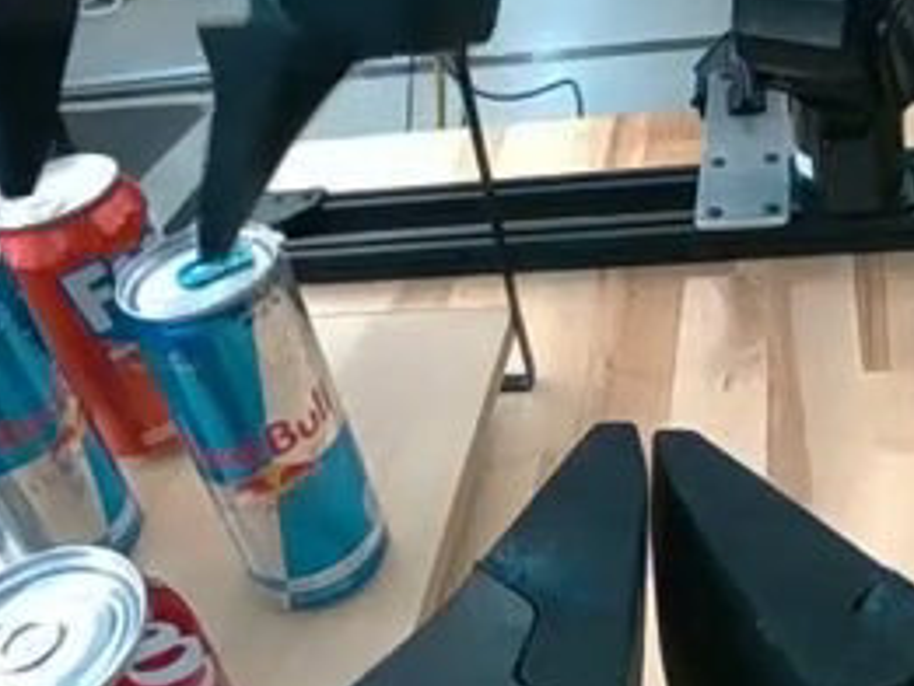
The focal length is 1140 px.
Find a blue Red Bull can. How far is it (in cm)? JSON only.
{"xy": [218, 313], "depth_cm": 33.9}
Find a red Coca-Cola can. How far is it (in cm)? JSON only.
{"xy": [68, 635], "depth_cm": 25.2}
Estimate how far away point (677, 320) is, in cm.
58.2
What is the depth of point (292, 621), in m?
0.405
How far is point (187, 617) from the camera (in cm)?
26.8
